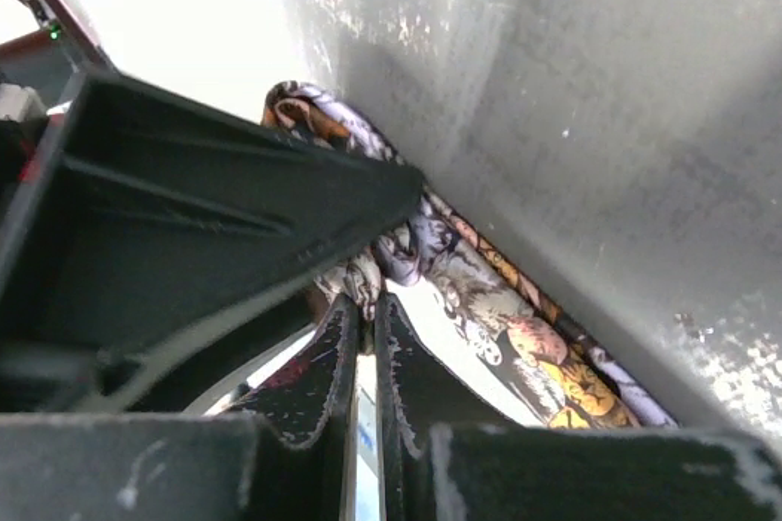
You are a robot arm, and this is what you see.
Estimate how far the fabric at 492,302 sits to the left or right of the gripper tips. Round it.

Right 0.03 m.

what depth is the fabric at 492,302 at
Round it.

Around 0.14 m.

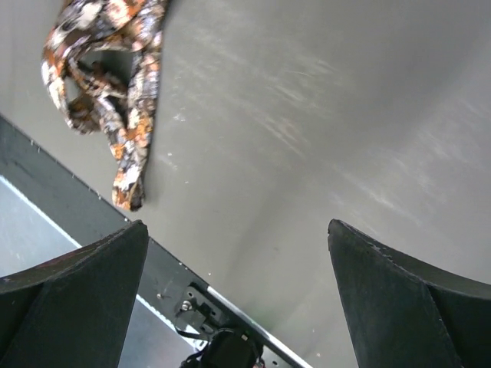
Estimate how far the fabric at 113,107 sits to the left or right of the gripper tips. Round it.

Left 0.15 m.

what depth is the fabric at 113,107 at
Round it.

Around 0.34 m.

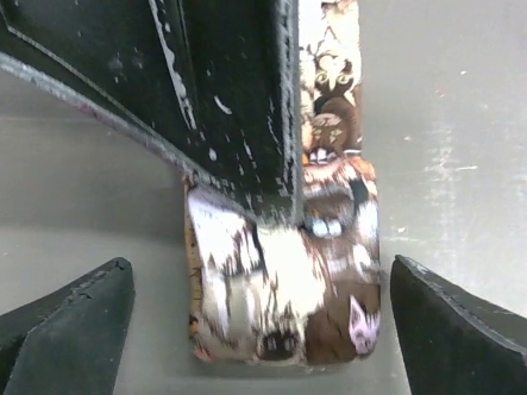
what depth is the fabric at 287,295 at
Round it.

Around 0.12 m.

